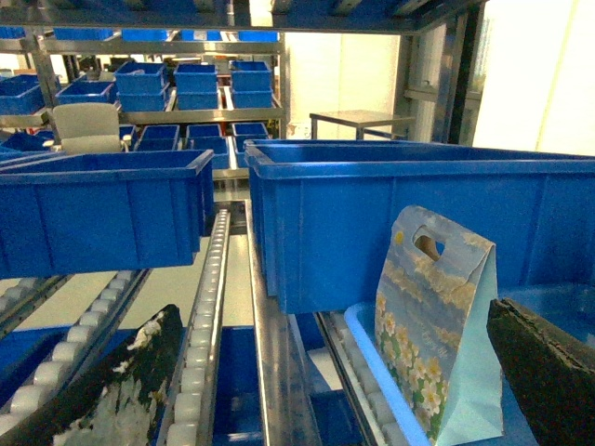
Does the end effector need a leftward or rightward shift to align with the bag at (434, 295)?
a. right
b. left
a.
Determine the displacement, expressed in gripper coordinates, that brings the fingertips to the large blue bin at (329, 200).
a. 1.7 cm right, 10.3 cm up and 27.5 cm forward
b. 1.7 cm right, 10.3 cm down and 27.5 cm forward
b.
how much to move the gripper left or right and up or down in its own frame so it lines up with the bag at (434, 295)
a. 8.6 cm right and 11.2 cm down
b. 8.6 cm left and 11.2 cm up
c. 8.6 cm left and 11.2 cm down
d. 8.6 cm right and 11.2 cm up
a.
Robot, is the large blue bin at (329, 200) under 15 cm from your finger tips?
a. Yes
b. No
b.
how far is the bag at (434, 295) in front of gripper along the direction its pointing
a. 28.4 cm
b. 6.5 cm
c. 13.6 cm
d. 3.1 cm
c.
